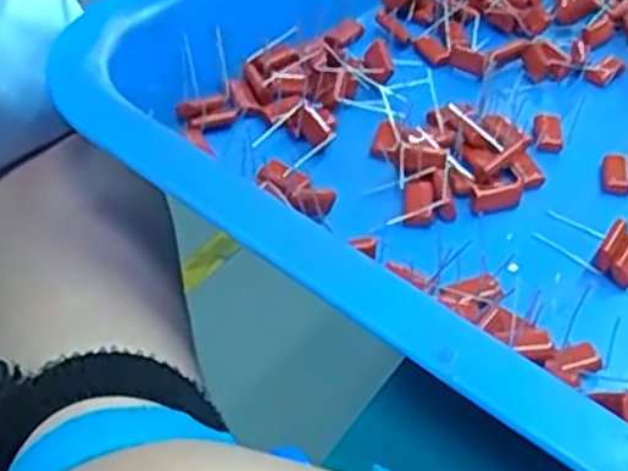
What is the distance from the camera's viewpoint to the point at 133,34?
27.6 centimetres

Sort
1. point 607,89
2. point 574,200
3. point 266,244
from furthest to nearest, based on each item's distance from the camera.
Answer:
point 607,89 > point 574,200 > point 266,244

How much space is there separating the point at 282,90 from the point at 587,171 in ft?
0.346

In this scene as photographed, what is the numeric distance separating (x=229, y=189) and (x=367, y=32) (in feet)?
0.479

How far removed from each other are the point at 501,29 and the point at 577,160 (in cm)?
8.0

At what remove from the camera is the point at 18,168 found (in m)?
0.294

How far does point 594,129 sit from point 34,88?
0.183 m

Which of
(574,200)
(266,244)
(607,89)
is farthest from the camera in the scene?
(607,89)

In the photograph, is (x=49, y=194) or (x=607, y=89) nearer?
(x=49, y=194)

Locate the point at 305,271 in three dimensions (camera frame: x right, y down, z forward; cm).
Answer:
(-0.2, 0.8, 20.6)

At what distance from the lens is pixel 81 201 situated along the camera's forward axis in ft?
0.925

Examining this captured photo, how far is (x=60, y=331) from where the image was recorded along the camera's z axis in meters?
0.234

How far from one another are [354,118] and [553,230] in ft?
0.250

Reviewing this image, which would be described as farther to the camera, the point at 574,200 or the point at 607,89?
the point at 607,89

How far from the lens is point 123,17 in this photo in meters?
0.274

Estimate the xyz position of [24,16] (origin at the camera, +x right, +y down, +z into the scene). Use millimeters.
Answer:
(-86, -65, 274)

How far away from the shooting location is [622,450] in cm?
17.6

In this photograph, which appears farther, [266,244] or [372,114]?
[372,114]

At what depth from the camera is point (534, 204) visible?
0.280m

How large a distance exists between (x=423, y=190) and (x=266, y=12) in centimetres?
8.5

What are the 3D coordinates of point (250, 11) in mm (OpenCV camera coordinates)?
(-21, -75, 305)

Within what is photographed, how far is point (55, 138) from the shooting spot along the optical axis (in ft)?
0.988

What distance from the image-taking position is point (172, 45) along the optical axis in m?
0.286
